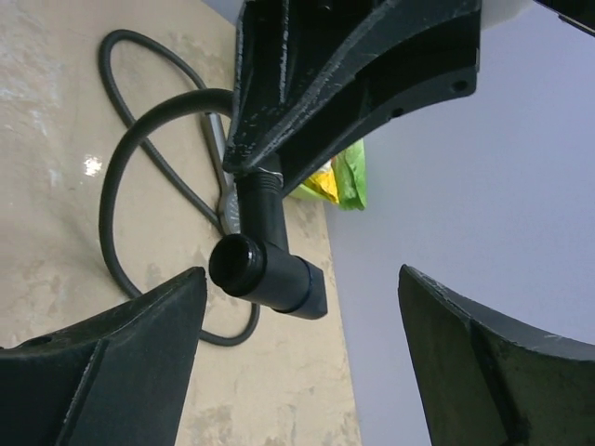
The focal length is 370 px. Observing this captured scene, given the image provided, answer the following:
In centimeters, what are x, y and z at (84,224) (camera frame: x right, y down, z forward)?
(-25.3, -0.5, 41.6)

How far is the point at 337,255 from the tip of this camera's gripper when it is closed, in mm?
780

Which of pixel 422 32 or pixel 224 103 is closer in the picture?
pixel 422 32

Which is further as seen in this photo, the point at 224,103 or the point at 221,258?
the point at 224,103

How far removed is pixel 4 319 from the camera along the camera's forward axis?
0.34m

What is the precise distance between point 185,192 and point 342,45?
0.45 meters

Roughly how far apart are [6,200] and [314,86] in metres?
0.37

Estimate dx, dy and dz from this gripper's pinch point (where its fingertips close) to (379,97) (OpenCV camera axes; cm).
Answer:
(3.8, -8.2, 2.8)

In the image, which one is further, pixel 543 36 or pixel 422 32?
pixel 543 36

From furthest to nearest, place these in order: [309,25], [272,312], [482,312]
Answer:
[272,312]
[309,25]
[482,312]

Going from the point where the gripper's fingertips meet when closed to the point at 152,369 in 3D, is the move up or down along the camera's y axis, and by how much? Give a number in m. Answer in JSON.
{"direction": "down", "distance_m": 0.018}

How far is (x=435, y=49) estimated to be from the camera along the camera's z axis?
0.17 metres

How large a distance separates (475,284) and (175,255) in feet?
1.96

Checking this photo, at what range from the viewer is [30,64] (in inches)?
15.84

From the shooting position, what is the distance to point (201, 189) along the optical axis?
0.58 metres

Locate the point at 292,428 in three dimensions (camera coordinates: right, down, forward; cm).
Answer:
(-2.2, 35.9, 65.0)

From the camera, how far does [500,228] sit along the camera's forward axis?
2.434 feet

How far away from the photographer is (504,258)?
73.5 cm

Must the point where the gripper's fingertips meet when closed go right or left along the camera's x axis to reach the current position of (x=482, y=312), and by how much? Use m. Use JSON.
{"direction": "right", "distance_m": 0.048}

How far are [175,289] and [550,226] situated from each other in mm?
776

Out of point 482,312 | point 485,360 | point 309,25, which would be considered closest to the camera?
point 485,360

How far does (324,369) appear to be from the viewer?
2.572ft

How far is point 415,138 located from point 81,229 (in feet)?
2.29

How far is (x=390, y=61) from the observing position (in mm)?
179

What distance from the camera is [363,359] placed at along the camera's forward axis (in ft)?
2.86

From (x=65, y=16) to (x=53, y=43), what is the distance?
49 millimetres

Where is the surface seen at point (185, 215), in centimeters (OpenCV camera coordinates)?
(-17.9, -2.0, 54.7)
